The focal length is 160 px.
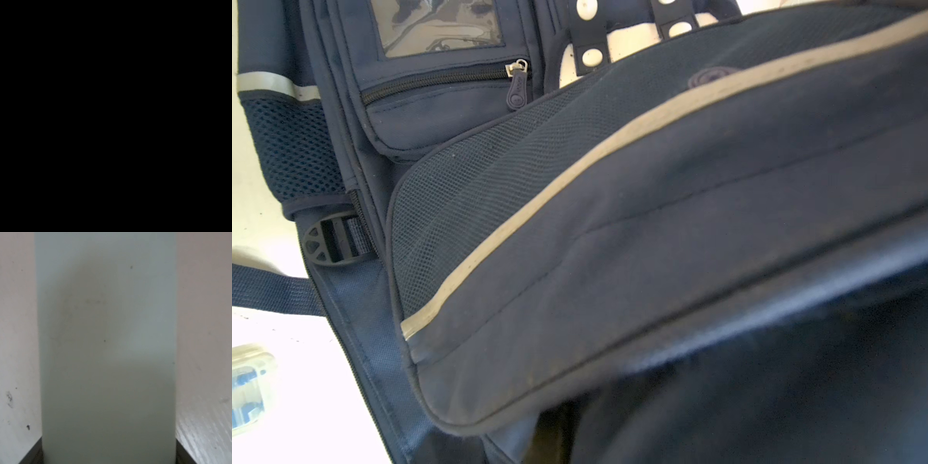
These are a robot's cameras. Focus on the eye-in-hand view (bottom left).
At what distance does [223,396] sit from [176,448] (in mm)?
42

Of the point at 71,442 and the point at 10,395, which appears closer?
the point at 71,442

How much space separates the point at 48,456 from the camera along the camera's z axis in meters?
0.07

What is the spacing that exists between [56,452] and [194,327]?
9.4 cm

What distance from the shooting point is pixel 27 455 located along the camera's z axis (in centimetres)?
6.4

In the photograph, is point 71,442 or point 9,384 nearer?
point 71,442

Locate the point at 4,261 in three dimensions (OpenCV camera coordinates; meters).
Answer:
(-0.072, -0.052, 0.101)

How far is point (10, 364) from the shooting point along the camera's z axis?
0.10 m

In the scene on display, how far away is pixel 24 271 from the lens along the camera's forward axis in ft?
0.33

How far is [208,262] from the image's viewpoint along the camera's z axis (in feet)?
0.31

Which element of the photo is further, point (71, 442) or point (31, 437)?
point (31, 437)

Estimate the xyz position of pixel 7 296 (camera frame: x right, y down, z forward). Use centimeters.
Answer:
(-7.0, -3.1, 10.1)

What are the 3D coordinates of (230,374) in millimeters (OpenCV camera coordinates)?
(64, 14, 94)

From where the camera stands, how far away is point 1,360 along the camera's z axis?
0.10 metres

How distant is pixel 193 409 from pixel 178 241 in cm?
9.1

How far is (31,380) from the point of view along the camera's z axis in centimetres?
10.1

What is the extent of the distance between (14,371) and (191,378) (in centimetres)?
11.0

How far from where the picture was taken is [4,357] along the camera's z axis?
10.2 cm

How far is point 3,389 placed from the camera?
102mm

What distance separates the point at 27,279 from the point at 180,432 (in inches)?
5.04

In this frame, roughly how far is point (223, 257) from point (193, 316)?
0.03 meters
